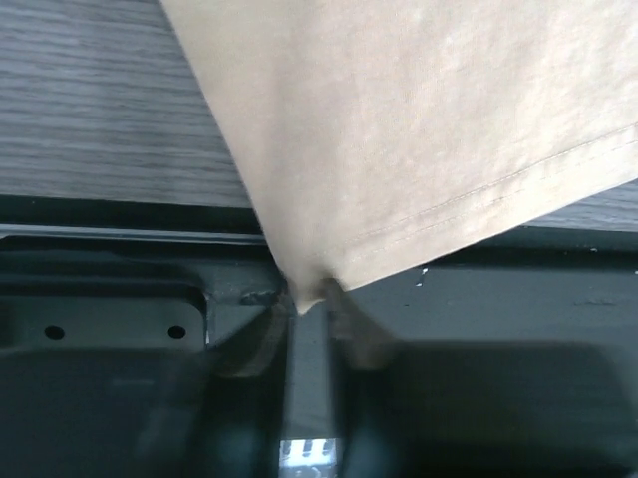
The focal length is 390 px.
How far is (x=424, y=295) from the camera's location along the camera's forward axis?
0.16 m

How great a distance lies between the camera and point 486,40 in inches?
4.52

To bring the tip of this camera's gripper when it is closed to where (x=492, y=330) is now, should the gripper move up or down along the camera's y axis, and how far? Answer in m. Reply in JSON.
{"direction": "down", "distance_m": 0.022}

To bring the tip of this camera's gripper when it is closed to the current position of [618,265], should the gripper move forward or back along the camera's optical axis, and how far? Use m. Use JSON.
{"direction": "forward", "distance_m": 0.019}

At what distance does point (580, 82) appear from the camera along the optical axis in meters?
0.12

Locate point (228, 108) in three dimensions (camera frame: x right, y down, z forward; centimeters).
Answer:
(-2.7, -3.9, 11.4)

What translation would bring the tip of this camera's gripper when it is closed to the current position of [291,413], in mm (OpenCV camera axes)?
(-10, 63, 34)

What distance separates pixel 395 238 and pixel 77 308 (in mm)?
115

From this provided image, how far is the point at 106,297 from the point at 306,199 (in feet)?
0.26

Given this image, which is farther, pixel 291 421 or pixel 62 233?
pixel 291 421

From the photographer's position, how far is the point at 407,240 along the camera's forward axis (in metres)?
0.14

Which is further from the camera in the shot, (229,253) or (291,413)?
(291,413)

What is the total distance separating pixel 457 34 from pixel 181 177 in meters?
0.09

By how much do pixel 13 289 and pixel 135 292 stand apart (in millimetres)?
38

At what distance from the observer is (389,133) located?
12.4 centimetres

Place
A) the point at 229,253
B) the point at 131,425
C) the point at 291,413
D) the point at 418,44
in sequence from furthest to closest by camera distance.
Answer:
the point at 291,413 > the point at 229,253 > the point at 418,44 > the point at 131,425

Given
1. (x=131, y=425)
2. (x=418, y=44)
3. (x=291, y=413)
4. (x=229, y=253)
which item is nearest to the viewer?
(x=131, y=425)

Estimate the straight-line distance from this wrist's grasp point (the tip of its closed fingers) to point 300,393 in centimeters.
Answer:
5.8

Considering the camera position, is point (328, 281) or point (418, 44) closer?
point (418, 44)

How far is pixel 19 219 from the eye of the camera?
0.12m

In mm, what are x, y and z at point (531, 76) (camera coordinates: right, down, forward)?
(66, -52, 121)

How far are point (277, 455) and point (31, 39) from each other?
0.12m

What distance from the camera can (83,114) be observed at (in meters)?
0.11

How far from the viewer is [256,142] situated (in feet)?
0.39

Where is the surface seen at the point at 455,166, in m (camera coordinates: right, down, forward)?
(0.046, -0.025, 0.132)

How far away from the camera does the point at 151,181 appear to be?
0.400 feet
